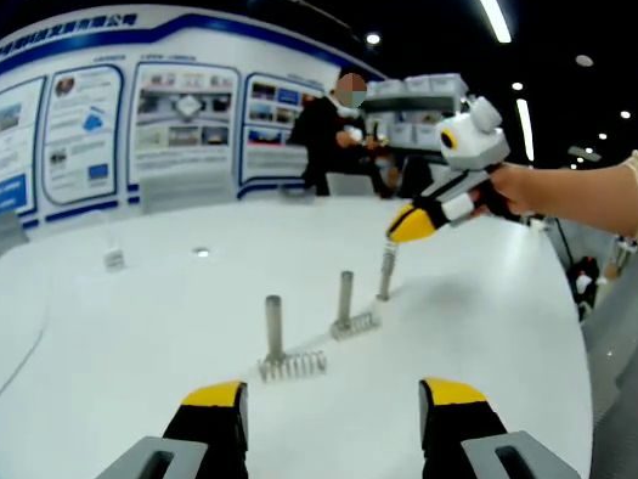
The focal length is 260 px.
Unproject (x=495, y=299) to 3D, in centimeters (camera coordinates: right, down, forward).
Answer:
(25.6, 8.2, 30.4)

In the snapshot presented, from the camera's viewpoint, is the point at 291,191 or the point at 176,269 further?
the point at 291,191

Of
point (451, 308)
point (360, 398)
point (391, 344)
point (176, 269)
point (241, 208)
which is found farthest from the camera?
point (241, 208)

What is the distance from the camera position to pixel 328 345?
0.706 ft

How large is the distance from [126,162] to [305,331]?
6.792 feet

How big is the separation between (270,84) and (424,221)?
2511mm

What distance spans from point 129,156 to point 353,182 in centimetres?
168.8

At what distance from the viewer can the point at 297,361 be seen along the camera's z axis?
19.2 centimetres

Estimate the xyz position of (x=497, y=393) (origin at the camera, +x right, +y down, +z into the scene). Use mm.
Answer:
(144, 120, 142)

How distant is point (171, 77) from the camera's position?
1547mm

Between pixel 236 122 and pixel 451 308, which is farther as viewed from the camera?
pixel 236 122

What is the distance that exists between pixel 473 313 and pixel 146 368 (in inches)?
14.00

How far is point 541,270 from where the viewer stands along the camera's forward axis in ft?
1.463

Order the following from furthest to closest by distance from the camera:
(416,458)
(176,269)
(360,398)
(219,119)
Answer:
(219,119) → (176,269) → (360,398) → (416,458)

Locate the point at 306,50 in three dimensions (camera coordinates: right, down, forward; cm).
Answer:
(-15.4, -209.9, 229.2)

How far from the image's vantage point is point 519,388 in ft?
0.465

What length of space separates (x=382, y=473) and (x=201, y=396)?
10.7 cm

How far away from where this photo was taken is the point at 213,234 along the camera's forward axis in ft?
1.850

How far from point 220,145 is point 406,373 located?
89.83 inches

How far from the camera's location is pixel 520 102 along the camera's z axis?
273.9 centimetres

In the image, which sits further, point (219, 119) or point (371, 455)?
point (219, 119)

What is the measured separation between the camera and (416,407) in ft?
0.469

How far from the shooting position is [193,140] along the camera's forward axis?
6.122 feet
